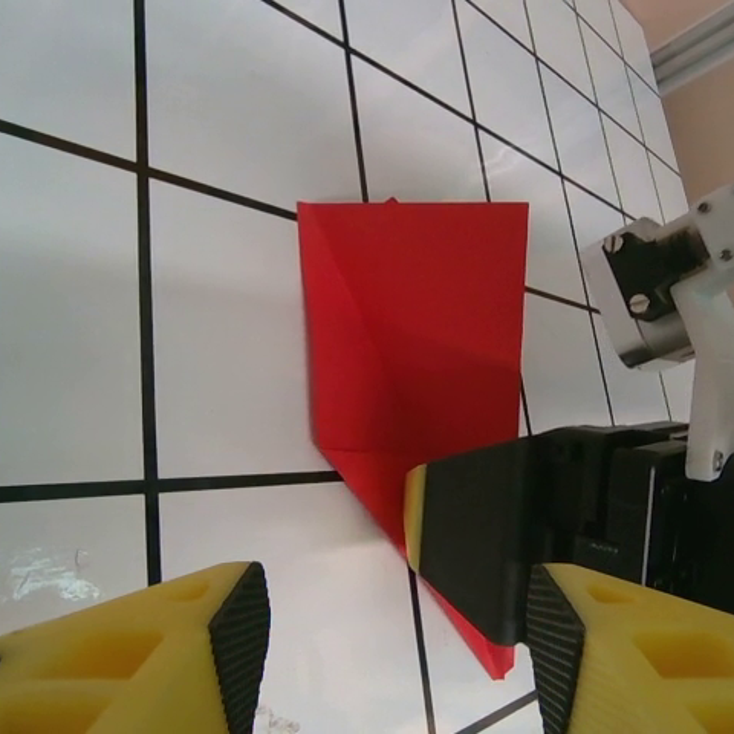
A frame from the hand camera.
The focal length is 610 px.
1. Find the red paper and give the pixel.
(409, 321)
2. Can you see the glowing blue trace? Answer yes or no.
No
